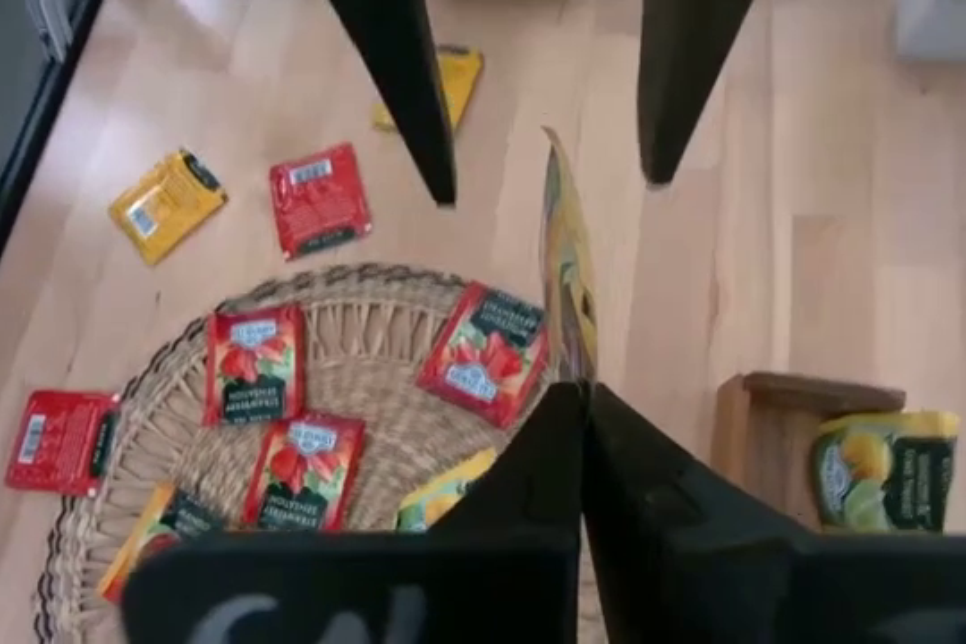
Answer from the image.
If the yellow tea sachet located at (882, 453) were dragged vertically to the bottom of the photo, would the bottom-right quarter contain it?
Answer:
yes
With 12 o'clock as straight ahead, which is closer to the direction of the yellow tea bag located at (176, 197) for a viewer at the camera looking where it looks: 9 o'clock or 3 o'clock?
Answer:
9 o'clock
